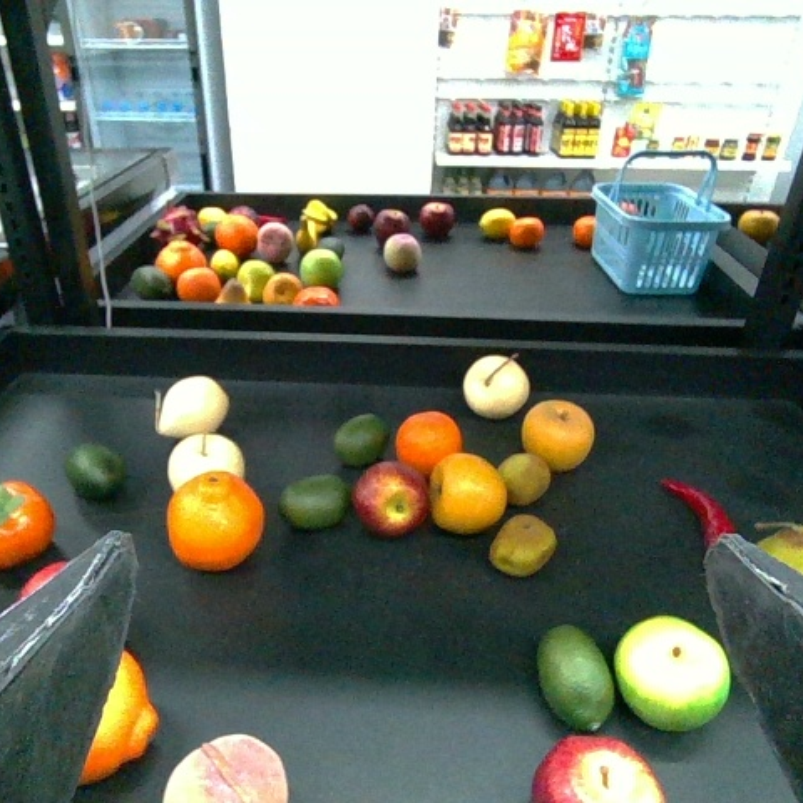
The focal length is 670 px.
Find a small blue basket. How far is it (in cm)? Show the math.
Position in the image: (653, 250)
Edges: (598, 222), (730, 222)
Size in pixels = 730 − 598 = 132 px
Real size ≈ 27.6 cm
Depth = focal length × real size ÷ size in pixels = 670 × 27.6 ÷ 132 = 140.1 cm
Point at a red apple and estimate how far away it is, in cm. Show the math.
Position in the image: (388, 497)
Edges: (364, 471), (419, 526)
Size in pixels = √((419 − 364)² + (526 − 471)²) = 78 px
Real size ≈ 7.9 cm
Depth = focal length × real size ÷ size in pixels = 670 × 7.9 ÷ 78 = 67.9 cm
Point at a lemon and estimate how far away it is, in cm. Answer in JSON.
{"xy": [497, 221], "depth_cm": 172.7}
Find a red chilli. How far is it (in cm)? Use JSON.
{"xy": [680, 489], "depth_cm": 75.7}
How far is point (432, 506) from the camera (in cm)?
70.3
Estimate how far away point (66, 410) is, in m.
0.918
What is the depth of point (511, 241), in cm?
169.1
